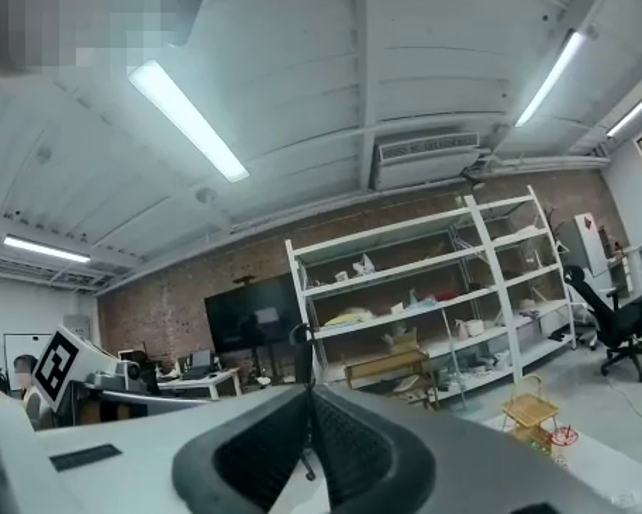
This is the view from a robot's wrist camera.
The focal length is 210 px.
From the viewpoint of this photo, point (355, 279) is 192 cm away.
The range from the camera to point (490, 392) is 147 cm.
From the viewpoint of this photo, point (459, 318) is 219 cm away.
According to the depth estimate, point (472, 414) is 126 cm from the camera.
